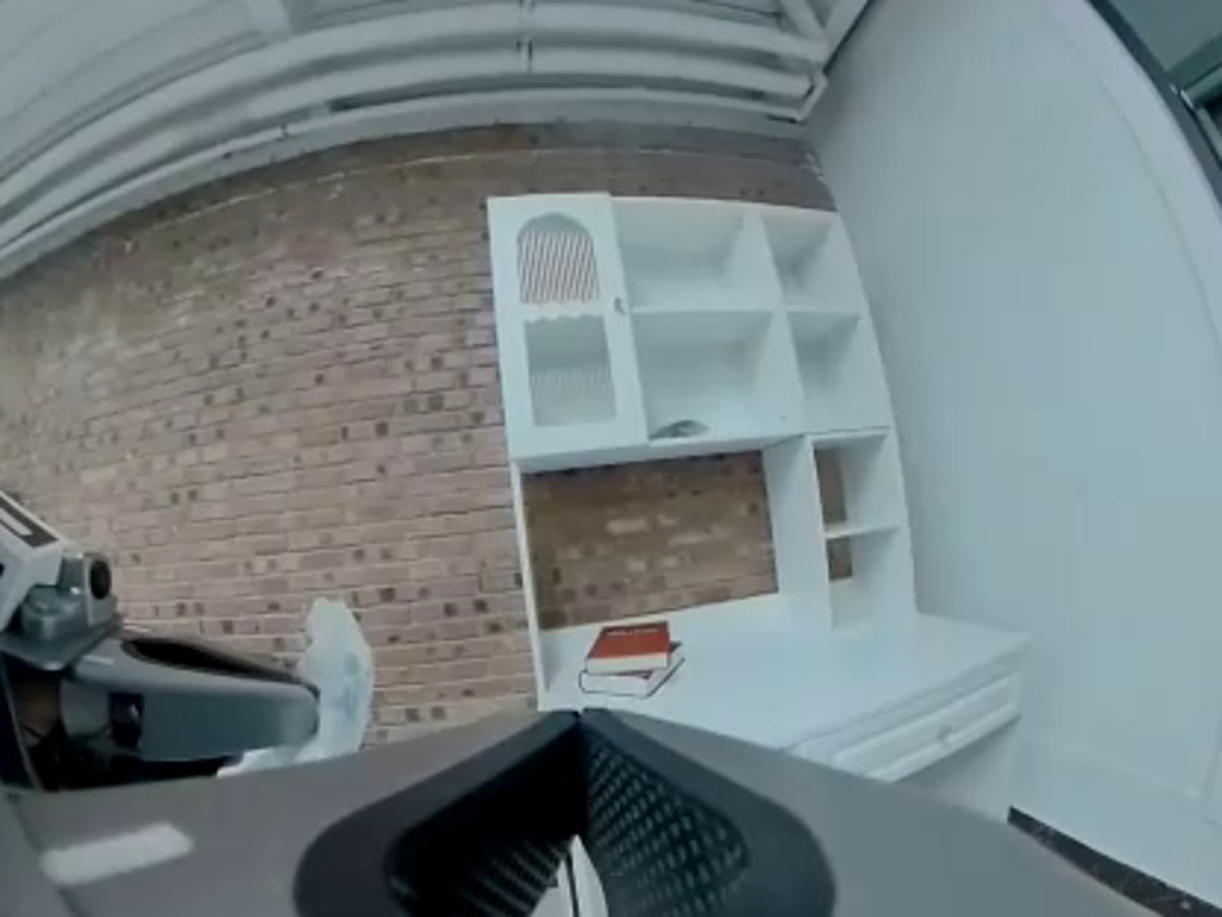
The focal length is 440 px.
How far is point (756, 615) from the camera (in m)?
1.154
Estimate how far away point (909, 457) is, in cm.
127.4
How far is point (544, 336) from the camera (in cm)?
94.8
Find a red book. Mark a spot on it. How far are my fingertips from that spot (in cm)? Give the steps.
Where the fingertips would meet: at (558, 702), depth ~ 10.7 cm
Red book: at (624, 648), depth ~ 91.0 cm
Forward = object depth - fingertip depth = 91.0 - 10.7 = 80.3 cm
Right of the fingertips ~ 8.9 cm
Down from the fingertips ~ 27.6 cm
Distance = sqrt(forward**2 + right**2 + down**2) = sqrt(80.3**2 + 8.9**2 + 27.6**2) = 85.4 cm
